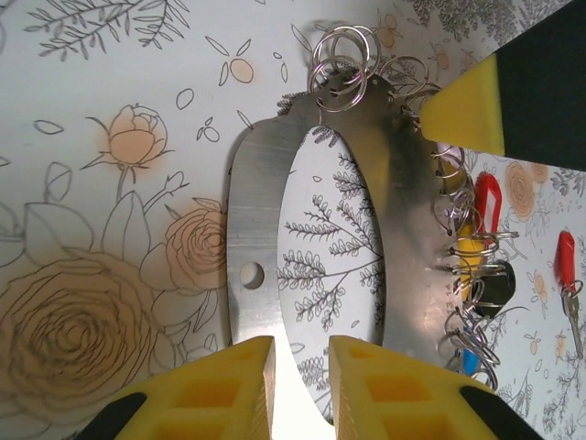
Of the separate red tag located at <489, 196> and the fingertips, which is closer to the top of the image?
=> The separate red tag located at <489, 196> is nearer the top of the image than the fingertips.
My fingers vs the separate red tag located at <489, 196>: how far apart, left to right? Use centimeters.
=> Just about 11.1cm right.
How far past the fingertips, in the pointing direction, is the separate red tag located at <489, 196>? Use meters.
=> Approximately 0.125m.
